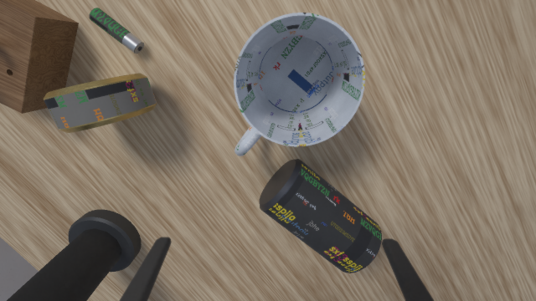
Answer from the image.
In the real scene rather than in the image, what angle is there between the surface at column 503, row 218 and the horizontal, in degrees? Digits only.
0
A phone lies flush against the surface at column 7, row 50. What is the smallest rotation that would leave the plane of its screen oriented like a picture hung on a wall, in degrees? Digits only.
90
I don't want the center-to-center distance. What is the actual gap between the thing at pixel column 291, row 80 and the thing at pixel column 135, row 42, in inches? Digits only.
4.6
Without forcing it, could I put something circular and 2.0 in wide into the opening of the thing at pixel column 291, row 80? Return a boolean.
true
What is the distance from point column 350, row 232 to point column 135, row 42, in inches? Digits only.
11.0
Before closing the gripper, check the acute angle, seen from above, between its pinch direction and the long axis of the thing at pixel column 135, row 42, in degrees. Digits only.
39
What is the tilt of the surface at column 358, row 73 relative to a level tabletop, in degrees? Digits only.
84
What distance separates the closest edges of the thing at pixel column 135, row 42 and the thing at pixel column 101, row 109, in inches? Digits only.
0.8
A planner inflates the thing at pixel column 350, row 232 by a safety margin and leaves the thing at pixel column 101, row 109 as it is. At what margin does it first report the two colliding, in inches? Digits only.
5.5
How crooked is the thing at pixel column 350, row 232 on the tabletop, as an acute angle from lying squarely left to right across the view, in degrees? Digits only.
40
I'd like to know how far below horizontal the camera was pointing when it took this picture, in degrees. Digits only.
69
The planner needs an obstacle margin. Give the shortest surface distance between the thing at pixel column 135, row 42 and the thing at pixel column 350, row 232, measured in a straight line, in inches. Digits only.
7.5
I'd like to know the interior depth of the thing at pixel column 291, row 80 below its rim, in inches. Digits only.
3.3
